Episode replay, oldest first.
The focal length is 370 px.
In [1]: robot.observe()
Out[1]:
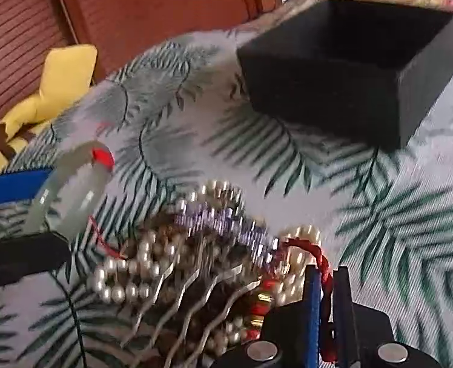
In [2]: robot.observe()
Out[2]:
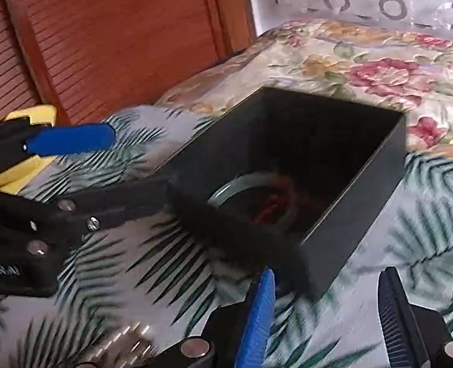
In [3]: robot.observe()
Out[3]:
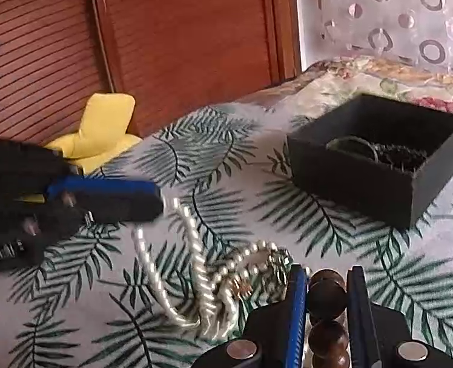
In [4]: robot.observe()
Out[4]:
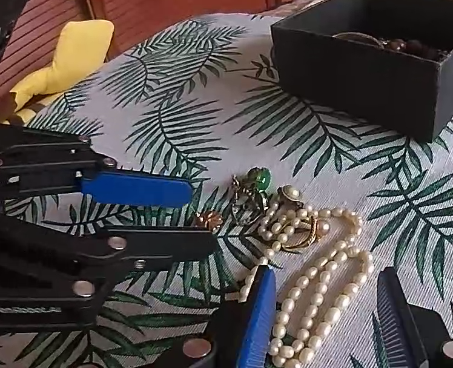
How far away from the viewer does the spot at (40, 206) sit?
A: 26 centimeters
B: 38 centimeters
A

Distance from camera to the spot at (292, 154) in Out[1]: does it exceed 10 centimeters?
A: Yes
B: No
A

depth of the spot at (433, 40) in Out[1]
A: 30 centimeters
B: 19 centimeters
B

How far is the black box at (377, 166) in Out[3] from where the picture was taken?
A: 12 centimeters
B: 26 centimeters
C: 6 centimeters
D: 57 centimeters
B

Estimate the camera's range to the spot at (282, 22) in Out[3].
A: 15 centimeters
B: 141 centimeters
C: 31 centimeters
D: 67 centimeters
B

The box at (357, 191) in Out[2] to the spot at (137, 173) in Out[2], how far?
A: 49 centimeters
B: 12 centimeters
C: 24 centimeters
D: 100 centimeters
C

